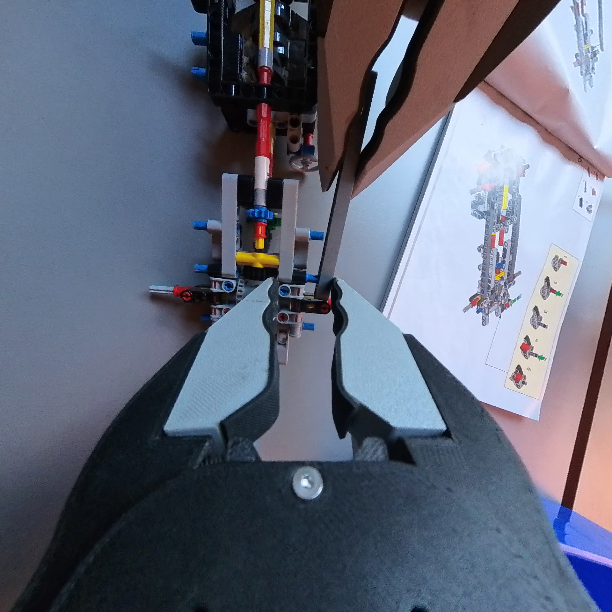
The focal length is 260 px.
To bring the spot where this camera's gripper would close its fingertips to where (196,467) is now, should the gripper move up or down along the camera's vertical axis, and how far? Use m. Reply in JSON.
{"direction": "down", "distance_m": 0.049}

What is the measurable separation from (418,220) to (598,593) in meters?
0.380

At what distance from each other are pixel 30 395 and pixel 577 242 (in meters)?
0.460

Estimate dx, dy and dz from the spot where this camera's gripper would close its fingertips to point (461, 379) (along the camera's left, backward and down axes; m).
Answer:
(-0.139, -0.076, 0.080)

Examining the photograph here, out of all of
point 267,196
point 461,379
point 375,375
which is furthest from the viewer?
point 461,379

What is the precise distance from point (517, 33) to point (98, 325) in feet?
0.800

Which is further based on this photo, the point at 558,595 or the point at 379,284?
the point at 379,284

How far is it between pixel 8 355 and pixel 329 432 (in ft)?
0.684

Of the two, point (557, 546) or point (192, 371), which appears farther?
point (192, 371)

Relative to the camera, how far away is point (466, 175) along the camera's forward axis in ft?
0.719

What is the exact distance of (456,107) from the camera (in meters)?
0.214

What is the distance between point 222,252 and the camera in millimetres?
141

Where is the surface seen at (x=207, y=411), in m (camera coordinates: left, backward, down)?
(0.026, -0.067, 0.027)

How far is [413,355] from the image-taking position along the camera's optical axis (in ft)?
0.279

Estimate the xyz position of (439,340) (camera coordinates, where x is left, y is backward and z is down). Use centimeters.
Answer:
(-11.5, -22.1, 2.9)

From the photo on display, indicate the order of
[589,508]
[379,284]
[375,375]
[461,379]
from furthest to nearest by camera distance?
[589,508], [461,379], [379,284], [375,375]

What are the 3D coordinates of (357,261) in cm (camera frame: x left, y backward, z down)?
(-4.1, -20.2, -3.5)

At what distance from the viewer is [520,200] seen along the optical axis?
235mm

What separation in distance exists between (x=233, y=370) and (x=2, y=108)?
0.205 metres

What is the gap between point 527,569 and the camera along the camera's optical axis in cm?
4.0

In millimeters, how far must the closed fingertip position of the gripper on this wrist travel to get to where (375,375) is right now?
86

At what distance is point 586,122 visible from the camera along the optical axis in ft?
0.744

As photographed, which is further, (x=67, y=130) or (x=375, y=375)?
(x=67, y=130)

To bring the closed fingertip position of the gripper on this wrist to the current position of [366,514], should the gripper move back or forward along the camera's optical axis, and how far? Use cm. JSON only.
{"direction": "back", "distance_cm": 10.7}

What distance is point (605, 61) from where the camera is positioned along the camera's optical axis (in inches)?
9.56

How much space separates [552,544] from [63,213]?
23.5 cm

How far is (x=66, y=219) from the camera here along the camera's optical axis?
15.2cm
